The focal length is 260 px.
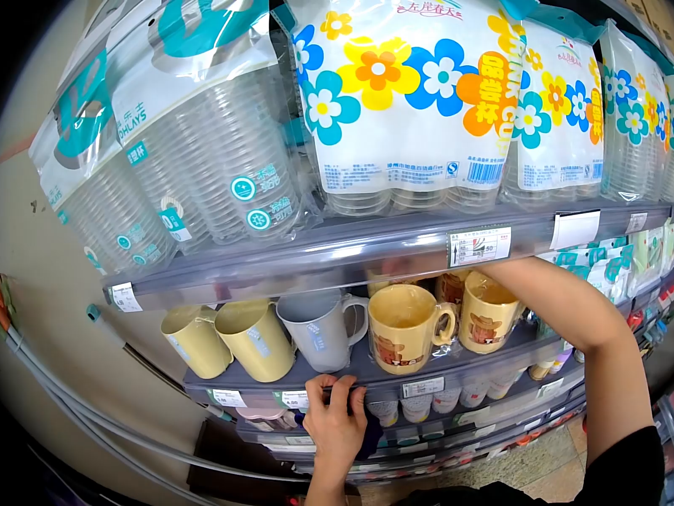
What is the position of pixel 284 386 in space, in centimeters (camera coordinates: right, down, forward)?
(-8.3, 19.6, 34.5)

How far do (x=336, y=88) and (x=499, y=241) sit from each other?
17.4cm

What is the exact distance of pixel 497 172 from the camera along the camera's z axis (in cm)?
16.2

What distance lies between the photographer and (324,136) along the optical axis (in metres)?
0.156

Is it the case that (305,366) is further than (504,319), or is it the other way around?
(305,366)

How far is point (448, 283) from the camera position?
36.4 centimetres

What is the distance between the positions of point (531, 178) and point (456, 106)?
10.1cm

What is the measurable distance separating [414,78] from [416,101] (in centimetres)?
1.5

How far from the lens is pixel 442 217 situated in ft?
0.641

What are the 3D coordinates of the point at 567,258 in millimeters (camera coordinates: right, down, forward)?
(361, 5, 290)

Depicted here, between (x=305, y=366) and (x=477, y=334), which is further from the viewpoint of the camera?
(x=305, y=366)

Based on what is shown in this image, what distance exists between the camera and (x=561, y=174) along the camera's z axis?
0.160 metres

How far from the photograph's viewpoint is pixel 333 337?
12.78 inches

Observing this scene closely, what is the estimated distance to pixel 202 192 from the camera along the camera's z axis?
20.1 cm

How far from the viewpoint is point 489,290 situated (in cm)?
31.7

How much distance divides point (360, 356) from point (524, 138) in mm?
339

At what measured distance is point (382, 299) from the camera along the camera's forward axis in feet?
1.099

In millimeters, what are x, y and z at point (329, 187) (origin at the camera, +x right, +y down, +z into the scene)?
(-6, -47, 181)

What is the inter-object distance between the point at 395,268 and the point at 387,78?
0.834ft

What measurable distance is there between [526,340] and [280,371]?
0.372 metres
